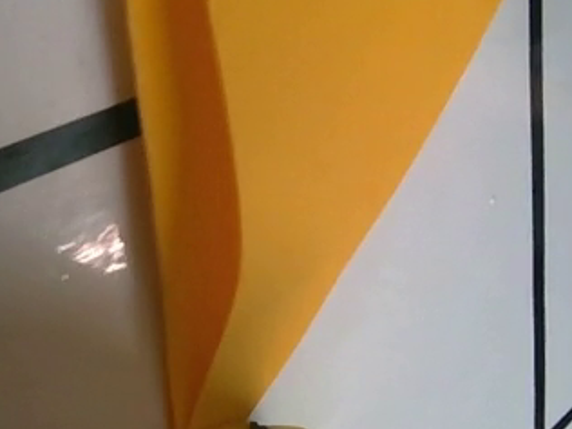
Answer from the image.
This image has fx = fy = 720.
Looking through the camera, the paper at (x=323, y=37) is about 85 mm away.
The spot at (x=28, y=384) and the spot at (x=496, y=91) differ in depth, and the closer of them is the spot at (x=28, y=384).
Measured from the camera, the closer of the spot at (x=270, y=9) and the spot at (x=547, y=53) is the spot at (x=270, y=9).
The paper at (x=323, y=37) and the spot at (x=324, y=223) sit about 24 mm from each other.
The camera sees the spot at (x=277, y=37) at a depth of 81 mm.
distance from the spot at (x=547, y=53) to the spot at (x=496, y=91) is roughly 15 mm
